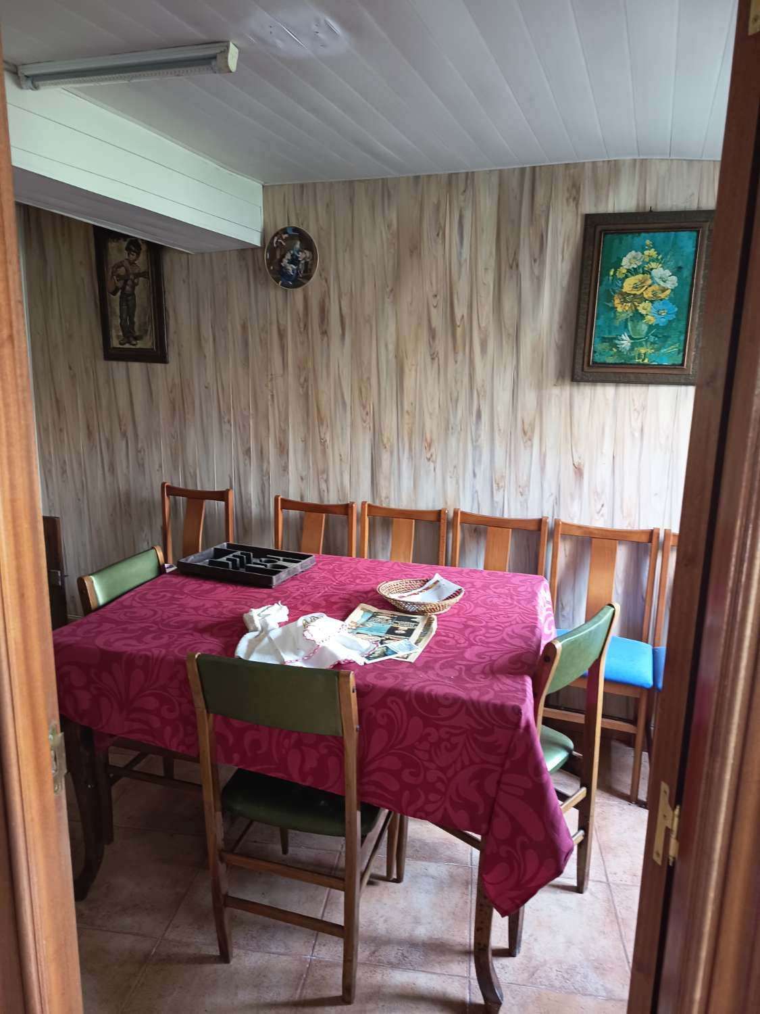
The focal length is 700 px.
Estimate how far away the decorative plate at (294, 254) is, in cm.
289.2
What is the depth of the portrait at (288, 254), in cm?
289.2
